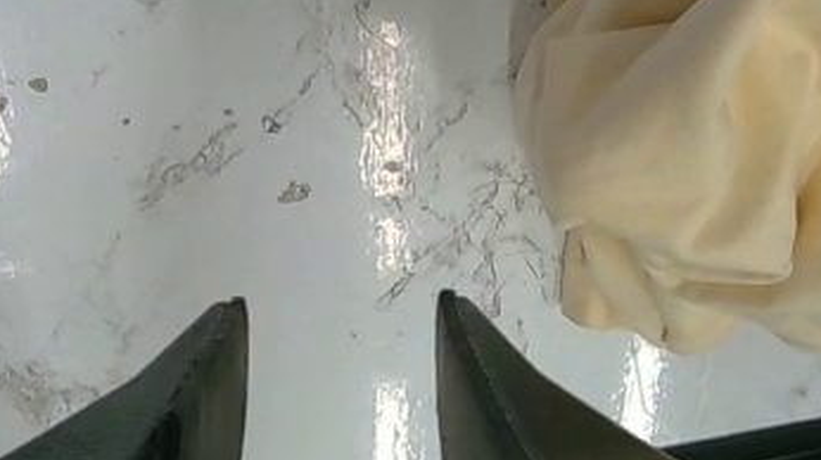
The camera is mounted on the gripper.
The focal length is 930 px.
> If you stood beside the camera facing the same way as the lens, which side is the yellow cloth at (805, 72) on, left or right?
Right
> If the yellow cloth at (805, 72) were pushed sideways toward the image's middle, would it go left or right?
Left
